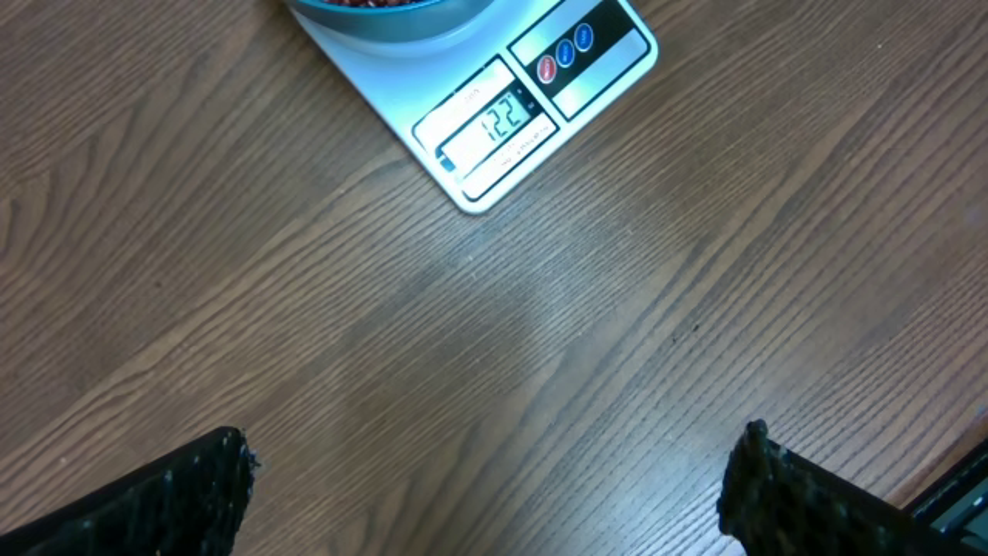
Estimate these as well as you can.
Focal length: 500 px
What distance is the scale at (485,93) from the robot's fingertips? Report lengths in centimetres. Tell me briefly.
23.7 centimetres away.
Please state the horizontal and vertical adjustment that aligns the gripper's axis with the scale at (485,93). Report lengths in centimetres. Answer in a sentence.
Move the gripper 0.6 centimetres left and 4.2 centimetres up.
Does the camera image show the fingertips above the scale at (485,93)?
No.
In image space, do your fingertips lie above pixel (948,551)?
Yes.
